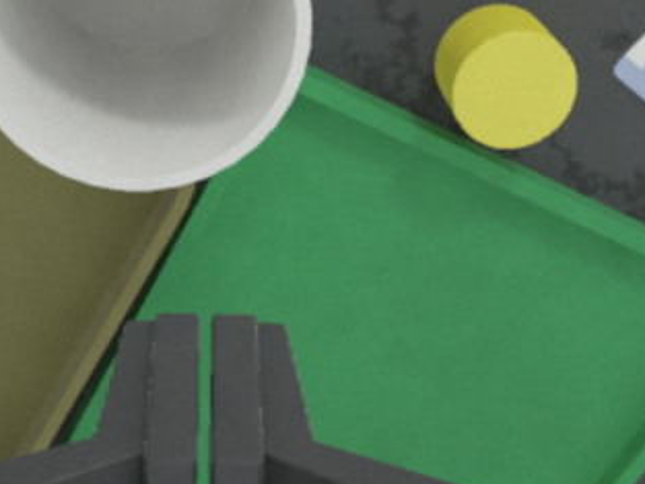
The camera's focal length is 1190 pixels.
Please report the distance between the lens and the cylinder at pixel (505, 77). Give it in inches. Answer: 13.1 in
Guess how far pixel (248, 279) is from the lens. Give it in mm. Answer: 381 mm
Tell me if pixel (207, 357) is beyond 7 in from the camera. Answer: yes
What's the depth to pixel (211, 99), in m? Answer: 0.294 m
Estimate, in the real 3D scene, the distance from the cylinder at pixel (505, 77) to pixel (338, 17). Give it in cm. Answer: 5.2 cm
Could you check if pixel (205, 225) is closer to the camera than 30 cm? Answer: no
